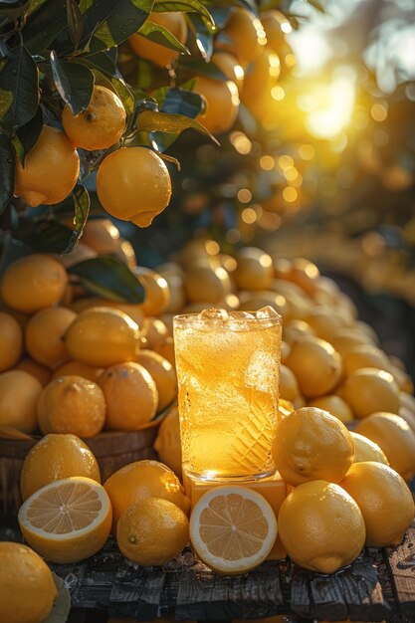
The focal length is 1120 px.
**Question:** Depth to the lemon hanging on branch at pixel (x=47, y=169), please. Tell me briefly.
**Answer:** 80.0 centimeters from the camera.

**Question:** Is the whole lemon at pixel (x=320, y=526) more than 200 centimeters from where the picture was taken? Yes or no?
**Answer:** no

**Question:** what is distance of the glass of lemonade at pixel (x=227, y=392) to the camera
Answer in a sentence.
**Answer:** It's 88.6 centimeters away.

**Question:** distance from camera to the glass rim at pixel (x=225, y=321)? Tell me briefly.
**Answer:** Somewhere near 88.4 centimeters.

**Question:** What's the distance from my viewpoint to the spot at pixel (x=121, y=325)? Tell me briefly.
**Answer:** About 100.5 centimeters.

